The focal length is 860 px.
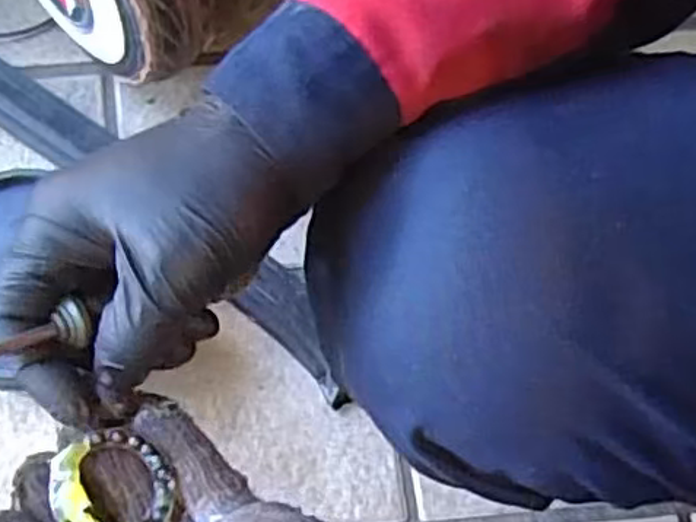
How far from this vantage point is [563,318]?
298mm

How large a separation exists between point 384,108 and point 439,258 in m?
0.057

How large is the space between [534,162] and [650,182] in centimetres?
3.9

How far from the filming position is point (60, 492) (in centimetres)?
29.8

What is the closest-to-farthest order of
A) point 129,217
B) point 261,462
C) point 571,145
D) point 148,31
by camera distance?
point 129,217 < point 571,145 < point 148,31 < point 261,462

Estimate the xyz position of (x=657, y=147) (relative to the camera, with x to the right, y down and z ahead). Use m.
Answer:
(0.106, -0.039, 0.325)

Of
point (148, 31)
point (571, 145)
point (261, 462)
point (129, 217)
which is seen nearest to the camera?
point (129, 217)

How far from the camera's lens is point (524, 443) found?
0.323 meters

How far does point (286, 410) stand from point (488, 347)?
41.2 cm

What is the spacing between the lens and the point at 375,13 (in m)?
0.304

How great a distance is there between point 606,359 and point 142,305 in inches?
6.12

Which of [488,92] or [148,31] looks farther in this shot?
[148,31]

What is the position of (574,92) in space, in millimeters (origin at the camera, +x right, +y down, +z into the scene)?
(81, -61, 336)

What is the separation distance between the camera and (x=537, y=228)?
30.1 cm

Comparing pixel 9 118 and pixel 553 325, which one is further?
pixel 9 118

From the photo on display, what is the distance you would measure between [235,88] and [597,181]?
128mm

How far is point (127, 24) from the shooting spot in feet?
1.990

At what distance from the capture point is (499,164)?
0.310m

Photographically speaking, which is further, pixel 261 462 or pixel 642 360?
pixel 261 462

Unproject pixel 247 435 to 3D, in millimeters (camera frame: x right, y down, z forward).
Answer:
(-80, 138, 677)

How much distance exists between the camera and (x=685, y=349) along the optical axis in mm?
314

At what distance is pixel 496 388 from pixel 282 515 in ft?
0.282

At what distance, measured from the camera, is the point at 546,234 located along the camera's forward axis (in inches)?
11.83
